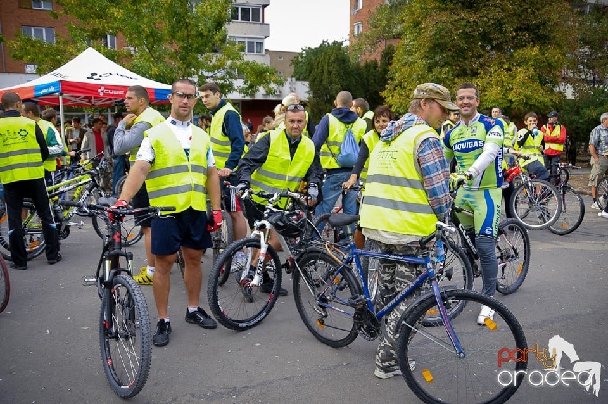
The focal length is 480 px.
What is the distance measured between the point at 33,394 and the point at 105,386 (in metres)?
0.46

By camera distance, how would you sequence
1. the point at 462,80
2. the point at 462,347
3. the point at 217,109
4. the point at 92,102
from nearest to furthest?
the point at 462,347 < the point at 217,109 < the point at 92,102 < the point at 462,80

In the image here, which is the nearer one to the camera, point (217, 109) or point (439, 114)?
point (439, 114)

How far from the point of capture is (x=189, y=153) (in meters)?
3.96

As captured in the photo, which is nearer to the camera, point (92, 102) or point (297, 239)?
point (297, 239)

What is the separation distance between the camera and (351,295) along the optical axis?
355cm

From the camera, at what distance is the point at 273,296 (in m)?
4.42

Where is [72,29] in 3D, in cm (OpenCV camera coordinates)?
(-867, -646, 1789)

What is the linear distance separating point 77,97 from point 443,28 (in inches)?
487

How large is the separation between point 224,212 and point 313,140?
4.93 feet

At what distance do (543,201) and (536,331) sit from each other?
4.30m

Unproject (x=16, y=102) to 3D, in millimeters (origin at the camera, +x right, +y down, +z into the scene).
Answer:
(-3640, -1253, 6043)

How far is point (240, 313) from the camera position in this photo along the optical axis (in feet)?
14.4

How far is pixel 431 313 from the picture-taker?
130 inches

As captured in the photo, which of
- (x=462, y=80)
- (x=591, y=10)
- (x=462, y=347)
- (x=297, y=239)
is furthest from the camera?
(x=591, y=10)

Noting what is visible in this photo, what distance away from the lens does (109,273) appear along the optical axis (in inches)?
131

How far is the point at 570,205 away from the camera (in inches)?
308

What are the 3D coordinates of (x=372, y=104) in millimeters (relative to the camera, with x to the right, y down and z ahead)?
(4226, -5979, 29391)

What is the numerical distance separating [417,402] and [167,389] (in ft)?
5.59

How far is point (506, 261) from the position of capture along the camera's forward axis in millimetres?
5055

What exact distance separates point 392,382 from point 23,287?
4.38 metres

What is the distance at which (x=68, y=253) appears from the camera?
6910 mm

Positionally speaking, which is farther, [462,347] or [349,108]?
[349,108]
